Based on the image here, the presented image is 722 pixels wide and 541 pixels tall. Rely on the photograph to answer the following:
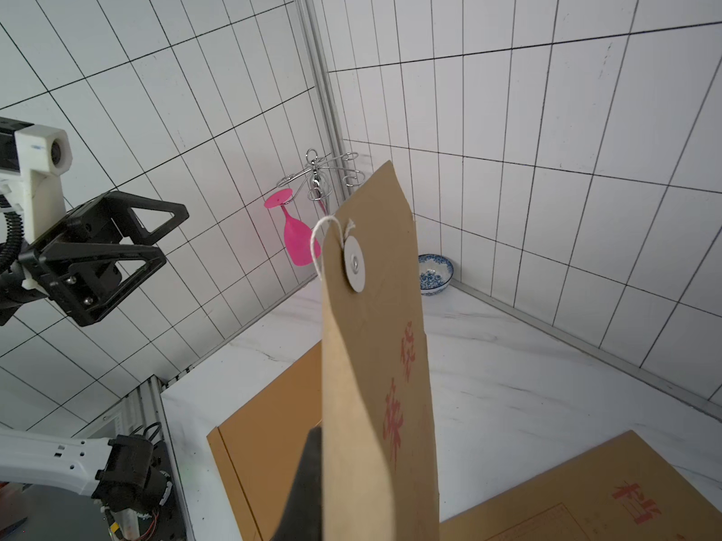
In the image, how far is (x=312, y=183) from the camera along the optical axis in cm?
72.9

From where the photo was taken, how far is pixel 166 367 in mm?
765

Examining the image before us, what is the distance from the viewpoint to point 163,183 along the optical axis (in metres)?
0.61

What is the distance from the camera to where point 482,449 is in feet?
1.68

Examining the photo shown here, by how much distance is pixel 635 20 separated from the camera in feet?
1.18

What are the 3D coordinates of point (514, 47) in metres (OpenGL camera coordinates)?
(0.211, 0.291, -0.450)

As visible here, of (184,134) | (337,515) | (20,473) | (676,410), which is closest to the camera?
(337,515)

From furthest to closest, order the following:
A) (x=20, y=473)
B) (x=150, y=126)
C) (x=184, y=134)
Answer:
(x=184, y=134), (x=150, y=126), (x=20, y=473)

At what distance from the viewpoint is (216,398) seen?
0.67 m

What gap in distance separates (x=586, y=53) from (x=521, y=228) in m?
0.26

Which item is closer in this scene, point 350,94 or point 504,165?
point 504,165

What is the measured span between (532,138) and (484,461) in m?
0.47

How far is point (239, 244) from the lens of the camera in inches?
30.90

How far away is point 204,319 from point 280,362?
0.27 meters

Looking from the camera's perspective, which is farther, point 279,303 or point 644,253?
point 279,303

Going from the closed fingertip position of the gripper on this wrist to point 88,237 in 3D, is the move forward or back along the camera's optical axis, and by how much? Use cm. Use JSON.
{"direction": "forward", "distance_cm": 16.7}

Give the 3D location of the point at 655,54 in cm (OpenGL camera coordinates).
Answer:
(31.0, 21.4, -36.1)

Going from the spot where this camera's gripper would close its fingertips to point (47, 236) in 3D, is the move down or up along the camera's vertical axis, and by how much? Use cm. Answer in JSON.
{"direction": "up", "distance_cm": 7.9}

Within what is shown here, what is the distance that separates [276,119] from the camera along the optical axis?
73.9cm

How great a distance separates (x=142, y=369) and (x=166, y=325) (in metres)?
0.12

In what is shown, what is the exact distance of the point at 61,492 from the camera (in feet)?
1.86

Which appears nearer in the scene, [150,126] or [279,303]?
[150,126]

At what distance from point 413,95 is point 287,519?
2.209ft

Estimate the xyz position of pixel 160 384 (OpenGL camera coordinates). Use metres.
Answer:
(-0.532, -0.283, -0.746)

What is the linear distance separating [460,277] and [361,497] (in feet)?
2.49

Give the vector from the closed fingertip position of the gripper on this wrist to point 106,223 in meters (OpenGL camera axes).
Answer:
(-0.259, 0.097, -0.197)

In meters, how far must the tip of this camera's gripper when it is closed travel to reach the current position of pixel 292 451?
0.54
